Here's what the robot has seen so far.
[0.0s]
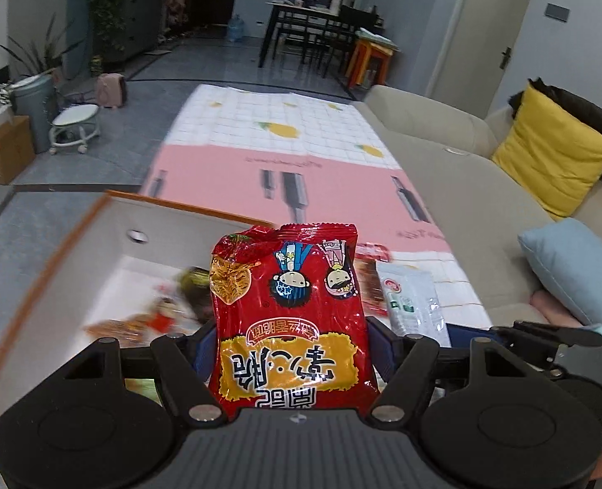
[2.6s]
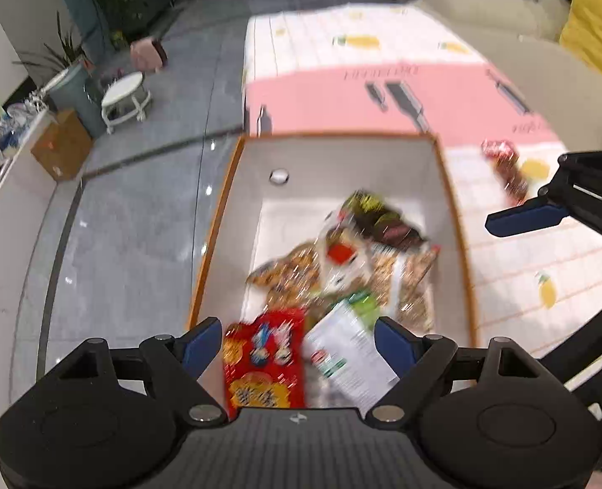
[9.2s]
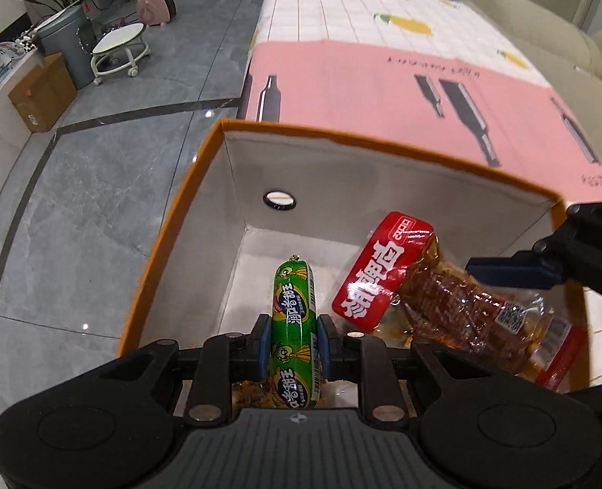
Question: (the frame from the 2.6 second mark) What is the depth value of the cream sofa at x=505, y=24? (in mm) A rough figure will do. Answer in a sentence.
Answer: The cream sofa at x=505, y=24 sits 717 mm from the camera.

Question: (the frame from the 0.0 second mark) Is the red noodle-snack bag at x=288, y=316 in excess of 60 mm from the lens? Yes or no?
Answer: yes

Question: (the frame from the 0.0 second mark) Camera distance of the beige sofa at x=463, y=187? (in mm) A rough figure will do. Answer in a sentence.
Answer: The range from the camera to the beige sofa at x=463, y=187 is 789 mm.

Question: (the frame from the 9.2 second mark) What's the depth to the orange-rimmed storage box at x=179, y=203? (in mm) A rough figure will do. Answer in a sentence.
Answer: From where the picture was taken, the orange-rimmed storage box at x=179, y=203 is about 130 mm away.

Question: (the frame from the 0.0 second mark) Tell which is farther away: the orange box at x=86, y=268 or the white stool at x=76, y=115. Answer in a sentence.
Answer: Given the orange box at x=86, y=268 and the white stool at x=76, y=115, the farther one from the lens is the white stool.

